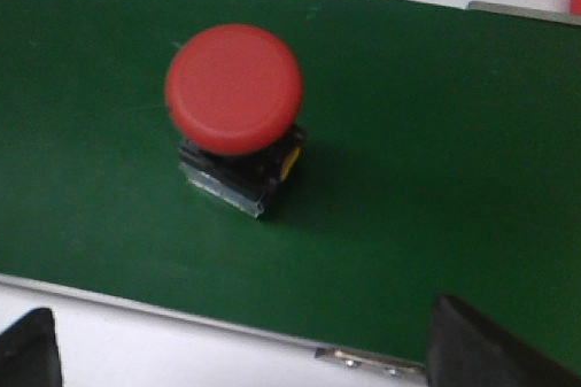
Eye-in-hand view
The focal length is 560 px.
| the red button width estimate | 3.8 cm |
